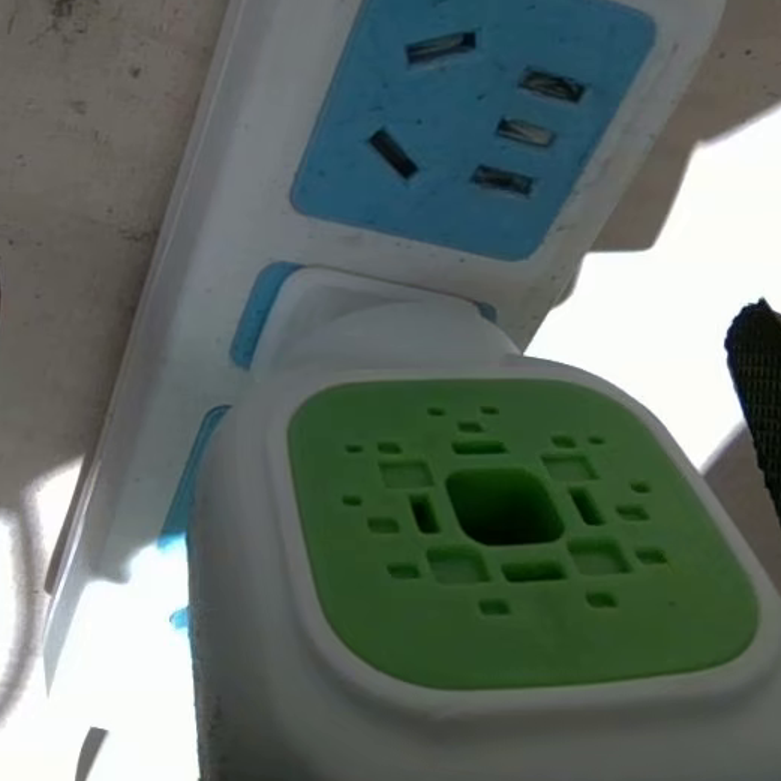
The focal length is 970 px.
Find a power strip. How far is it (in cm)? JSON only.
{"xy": [472, 18], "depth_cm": 11.5}
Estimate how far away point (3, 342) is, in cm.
16.1
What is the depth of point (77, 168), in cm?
14.4
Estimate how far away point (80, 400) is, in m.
0.170
